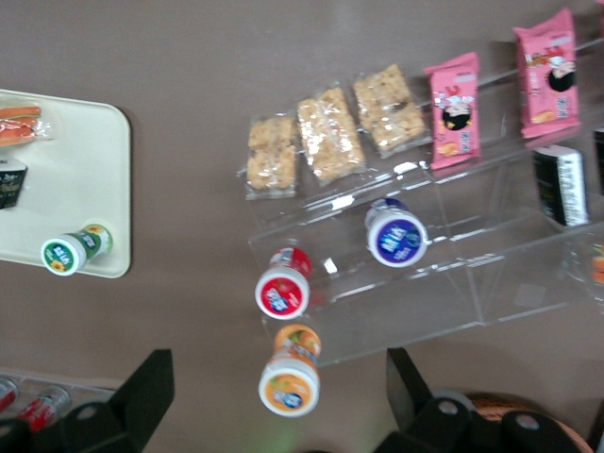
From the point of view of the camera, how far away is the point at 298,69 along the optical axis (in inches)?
18.77

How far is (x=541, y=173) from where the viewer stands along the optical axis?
0.379 m

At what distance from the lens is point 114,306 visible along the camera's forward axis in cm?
60.1

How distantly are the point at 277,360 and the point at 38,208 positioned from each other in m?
0.475

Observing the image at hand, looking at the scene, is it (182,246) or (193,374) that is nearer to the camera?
(182,246)

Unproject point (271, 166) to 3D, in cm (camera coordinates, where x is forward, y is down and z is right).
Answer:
(46.0, -7.7, -4.4)

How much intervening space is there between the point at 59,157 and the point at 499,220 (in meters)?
0.644

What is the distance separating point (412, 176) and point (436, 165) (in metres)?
0.055

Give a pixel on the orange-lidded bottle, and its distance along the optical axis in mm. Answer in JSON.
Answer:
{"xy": [290, 379], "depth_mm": 334}

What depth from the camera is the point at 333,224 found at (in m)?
0.527

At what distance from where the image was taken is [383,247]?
1.164 ft

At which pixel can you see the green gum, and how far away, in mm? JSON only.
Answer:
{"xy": [72, 251], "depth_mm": 489}

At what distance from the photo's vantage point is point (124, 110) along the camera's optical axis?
51.3 centimetres

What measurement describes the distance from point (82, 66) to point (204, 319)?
0.412 metres

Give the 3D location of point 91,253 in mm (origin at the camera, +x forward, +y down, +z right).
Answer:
(523, 38, -311)

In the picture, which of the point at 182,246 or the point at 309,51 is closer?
the point at 309,51

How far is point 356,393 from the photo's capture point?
60.3cm

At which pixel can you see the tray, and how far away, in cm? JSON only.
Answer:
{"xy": [90, 169], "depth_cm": 54.0}

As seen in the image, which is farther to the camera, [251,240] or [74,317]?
[74,317]

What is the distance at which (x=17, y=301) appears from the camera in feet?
2.026
